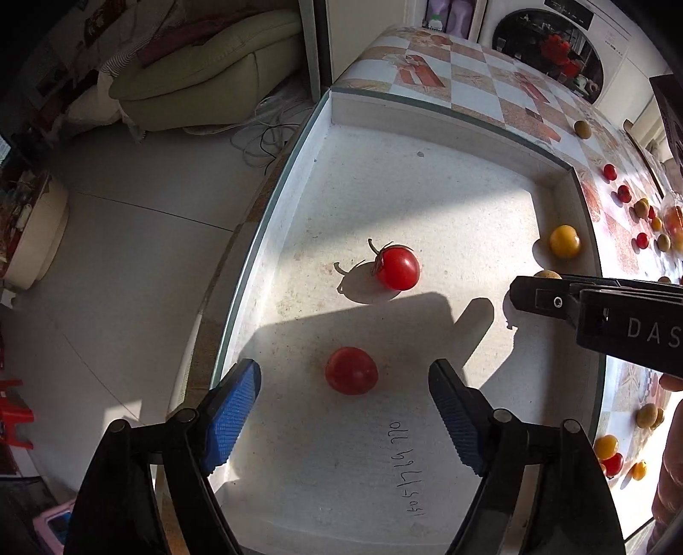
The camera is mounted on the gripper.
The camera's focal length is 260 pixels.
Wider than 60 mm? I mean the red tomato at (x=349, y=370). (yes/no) No
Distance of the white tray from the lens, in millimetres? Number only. 160
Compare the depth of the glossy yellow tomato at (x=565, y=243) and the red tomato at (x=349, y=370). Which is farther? glossy yellow tomato
